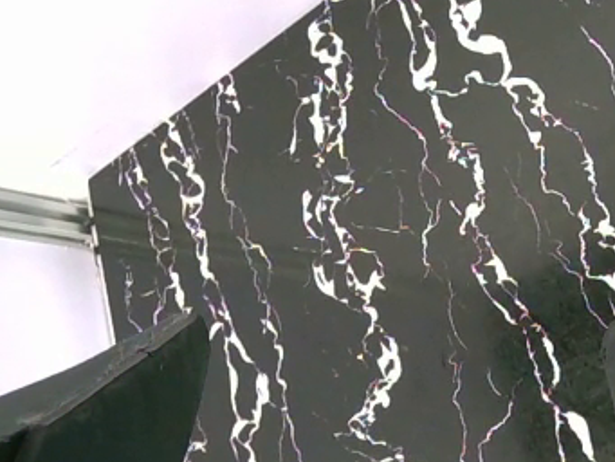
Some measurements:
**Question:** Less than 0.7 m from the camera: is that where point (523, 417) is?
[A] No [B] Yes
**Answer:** [B]

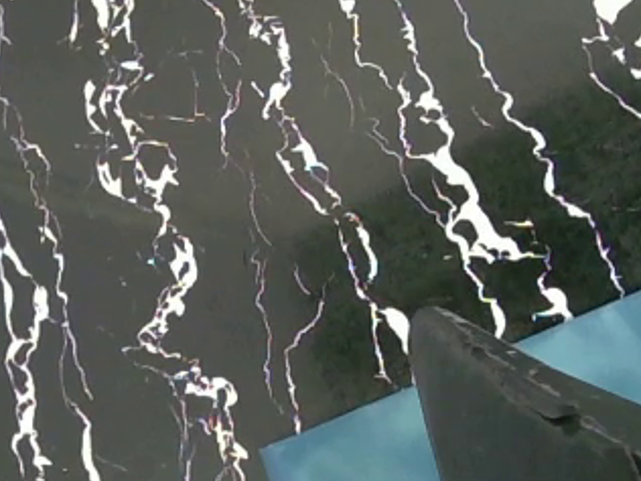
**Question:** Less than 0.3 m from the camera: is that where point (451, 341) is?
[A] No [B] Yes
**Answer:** [B]

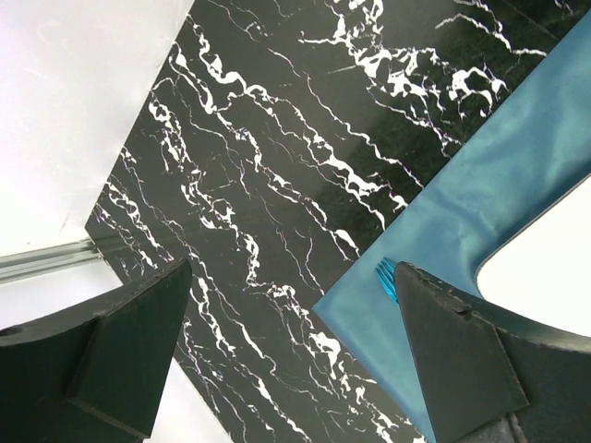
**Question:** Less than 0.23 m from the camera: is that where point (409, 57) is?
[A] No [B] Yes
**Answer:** [A]

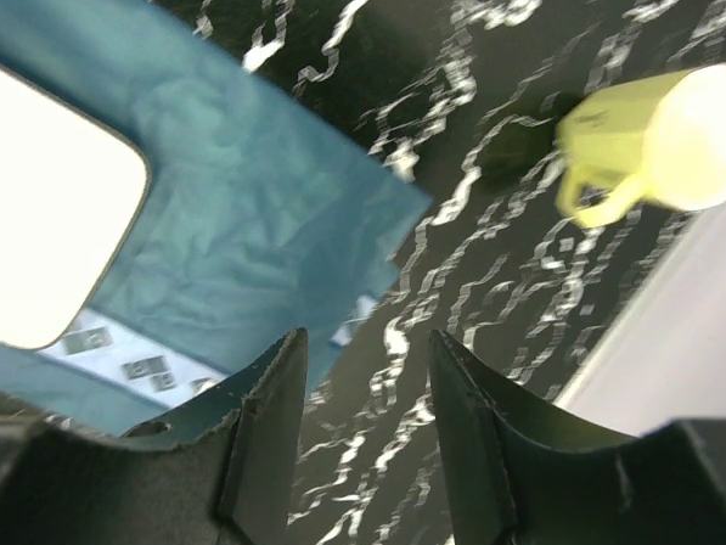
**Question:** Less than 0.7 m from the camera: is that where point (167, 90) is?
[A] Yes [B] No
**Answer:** [A]

